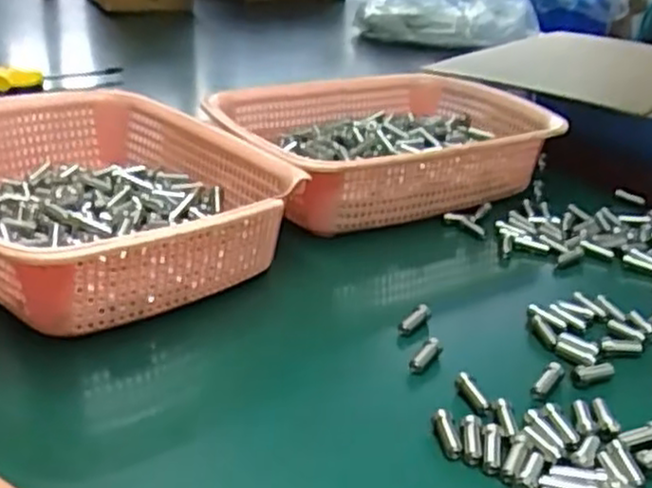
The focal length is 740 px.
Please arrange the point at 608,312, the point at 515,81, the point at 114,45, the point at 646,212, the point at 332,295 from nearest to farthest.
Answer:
the point at 608,312, the point at 332,295, the point at 646,212, the point at 515,81, the point at 114,45

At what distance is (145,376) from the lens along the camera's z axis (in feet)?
1.508

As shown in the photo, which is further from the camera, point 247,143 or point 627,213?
point 627,213

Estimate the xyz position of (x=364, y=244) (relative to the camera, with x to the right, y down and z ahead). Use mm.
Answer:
(32, 0, 601)

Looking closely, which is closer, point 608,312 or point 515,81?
point 608,312

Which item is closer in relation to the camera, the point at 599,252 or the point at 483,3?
the point at 599,252

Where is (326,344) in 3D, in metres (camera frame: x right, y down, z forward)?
(0.001, 0.069, 0.509)

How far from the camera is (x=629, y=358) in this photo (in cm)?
45.4

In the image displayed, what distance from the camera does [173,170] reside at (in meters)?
0.628

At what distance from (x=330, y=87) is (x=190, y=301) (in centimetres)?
34.5

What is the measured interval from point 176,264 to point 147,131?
24.2cm

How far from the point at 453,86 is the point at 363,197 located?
0.264 metres

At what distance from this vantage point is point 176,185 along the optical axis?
0.592 meters

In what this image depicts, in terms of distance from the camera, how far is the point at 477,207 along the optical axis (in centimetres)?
64.3

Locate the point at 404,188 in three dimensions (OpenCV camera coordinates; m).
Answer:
(0.062, -0.044, 0.581)

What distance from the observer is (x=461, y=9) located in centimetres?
126.8

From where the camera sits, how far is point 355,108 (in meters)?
0.774

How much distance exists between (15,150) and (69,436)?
0.290m

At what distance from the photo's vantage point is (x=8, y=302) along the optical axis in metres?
0.447

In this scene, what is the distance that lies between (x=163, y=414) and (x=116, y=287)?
0.084 metres

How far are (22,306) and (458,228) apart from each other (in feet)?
1.149

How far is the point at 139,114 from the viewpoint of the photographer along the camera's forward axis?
0.653 m

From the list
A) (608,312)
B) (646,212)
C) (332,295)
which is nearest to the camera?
(608,312)
